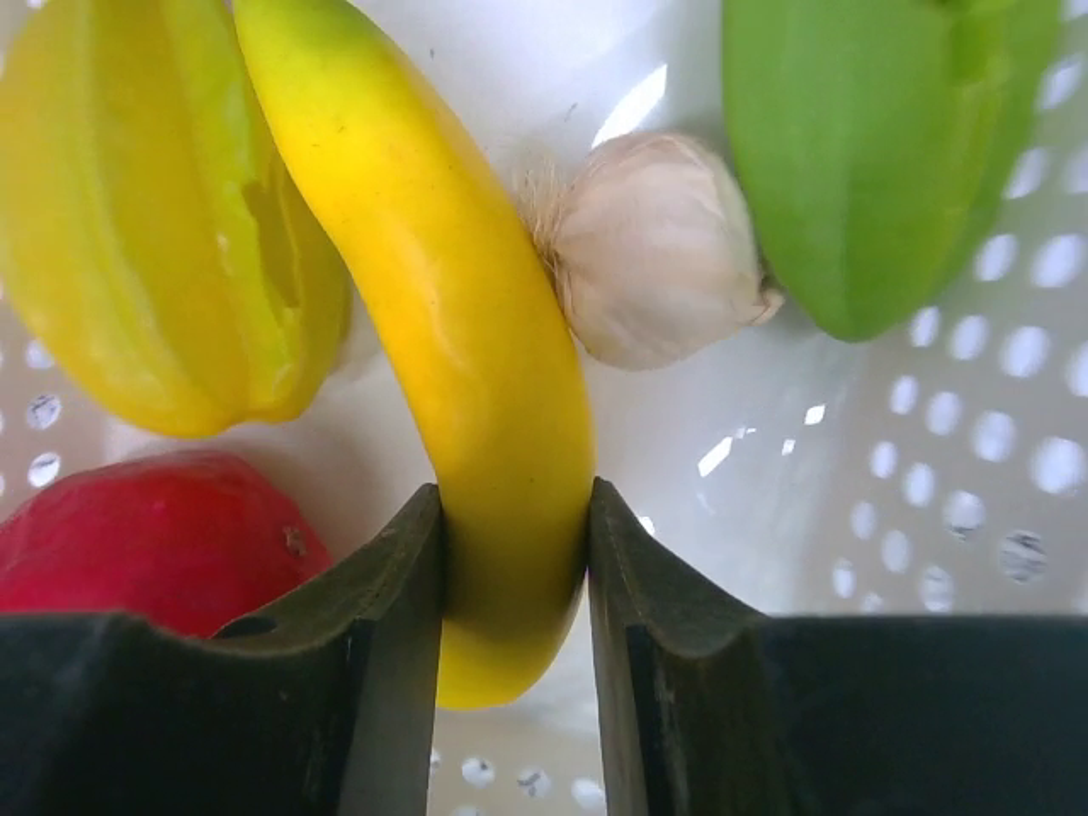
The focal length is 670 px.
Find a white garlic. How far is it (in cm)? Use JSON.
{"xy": [655, 247], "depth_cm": 11.7}
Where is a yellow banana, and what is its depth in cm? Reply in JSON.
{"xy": [444, 305], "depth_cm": 10.8}
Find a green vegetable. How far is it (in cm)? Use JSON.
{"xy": [867, 153], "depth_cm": 11.1}
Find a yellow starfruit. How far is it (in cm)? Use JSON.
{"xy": [153, 221], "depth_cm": 11.9}
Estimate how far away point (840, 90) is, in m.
0.11
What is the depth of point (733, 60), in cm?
11.7
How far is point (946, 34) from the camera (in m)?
0.10
